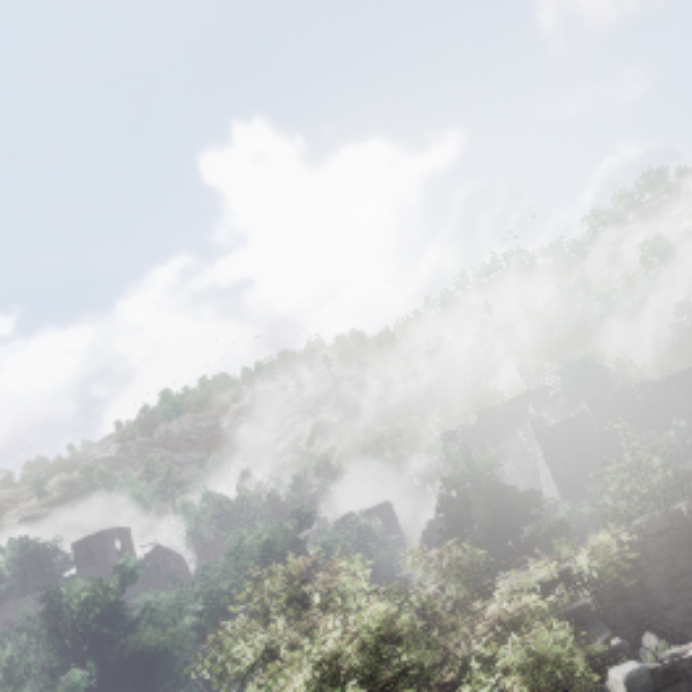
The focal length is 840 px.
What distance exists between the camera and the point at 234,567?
50277 mm

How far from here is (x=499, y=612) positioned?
34.9ft

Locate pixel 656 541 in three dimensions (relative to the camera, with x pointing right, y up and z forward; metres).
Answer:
(7.11, -4.31, 19.01)

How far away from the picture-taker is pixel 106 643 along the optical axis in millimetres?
45914

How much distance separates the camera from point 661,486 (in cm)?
2823

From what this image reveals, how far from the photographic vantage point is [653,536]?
1902 centimetres

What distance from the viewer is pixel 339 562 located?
13.1 meters

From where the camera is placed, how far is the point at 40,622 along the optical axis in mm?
43275

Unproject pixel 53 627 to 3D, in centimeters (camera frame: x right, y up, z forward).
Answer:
(-1373, -1321, 4420)

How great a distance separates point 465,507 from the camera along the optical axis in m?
35.9

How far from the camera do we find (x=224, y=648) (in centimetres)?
1282

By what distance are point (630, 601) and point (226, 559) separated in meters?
34.7

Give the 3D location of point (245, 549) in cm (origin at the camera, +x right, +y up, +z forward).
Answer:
(-537, -1123, 5061)
